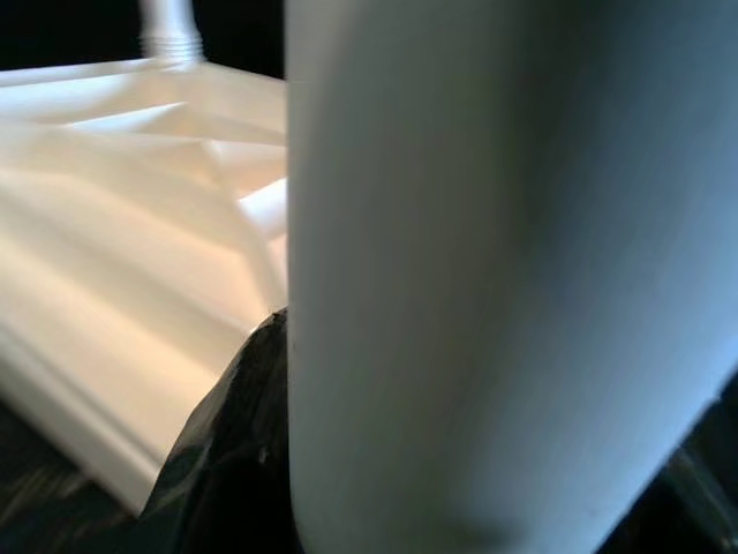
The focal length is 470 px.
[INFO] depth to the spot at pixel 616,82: 4.0 cm
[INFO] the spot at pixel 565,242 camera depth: 4.7 cm
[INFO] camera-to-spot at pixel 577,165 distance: 4.4 cm
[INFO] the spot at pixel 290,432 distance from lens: 6.3 cm
